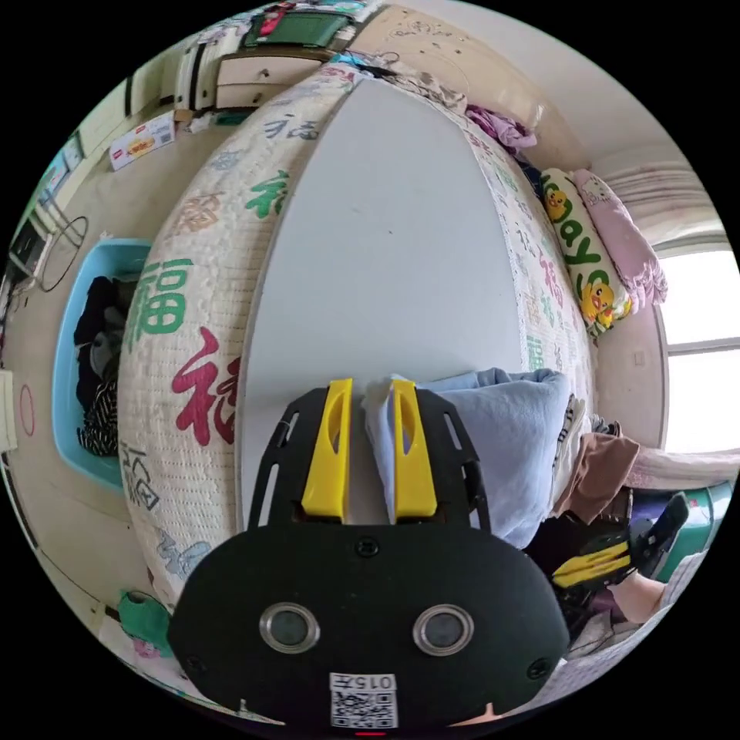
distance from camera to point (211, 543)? 16.1 centimetres.
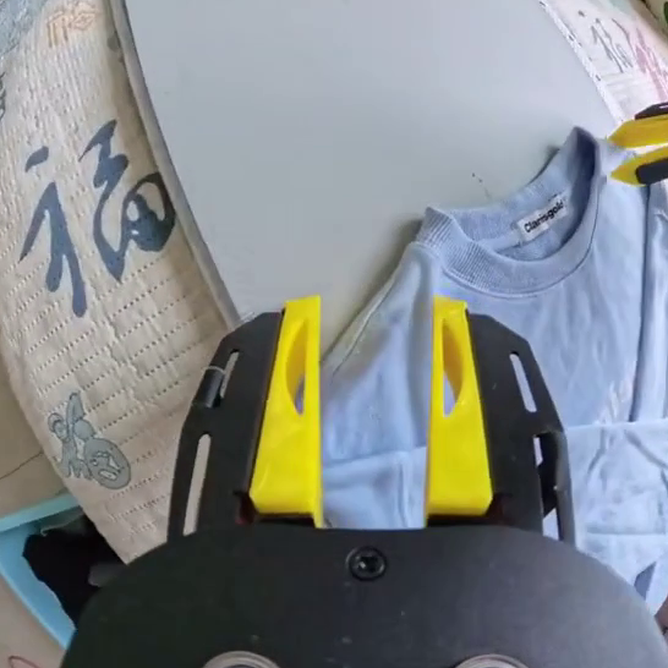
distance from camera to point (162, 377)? 21.5 centimetres.
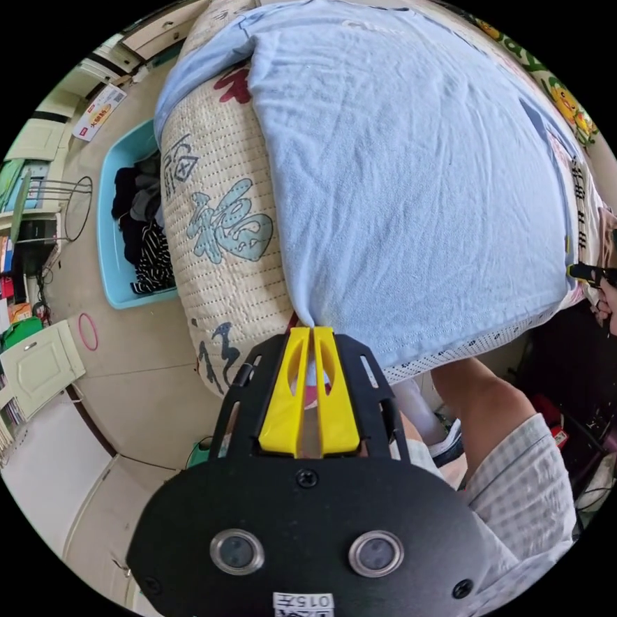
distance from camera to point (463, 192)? 15.8 centimetres.
